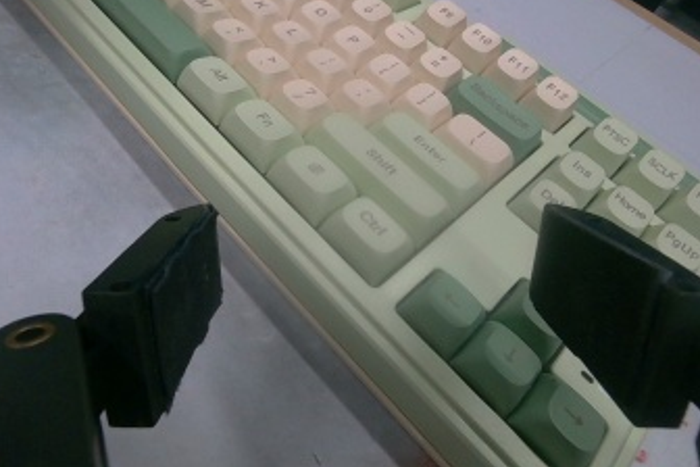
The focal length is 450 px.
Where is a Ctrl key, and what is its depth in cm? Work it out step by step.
Location: (361, 232)
Opposite edges: (341, 209), (395, 267)
Apparent span = √((395 − 341)² + (267 − 209)²) = 79 px
Physical span ≈ 2.2 cm
Depth = focal length × physical span / apparent span = 450 × 2.2 / 79 = 12.5 cm
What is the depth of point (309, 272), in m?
0.122
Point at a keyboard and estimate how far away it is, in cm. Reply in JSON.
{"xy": [376, 136], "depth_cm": 15.0}
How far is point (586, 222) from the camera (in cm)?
8.5
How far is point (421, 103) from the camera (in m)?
0.160
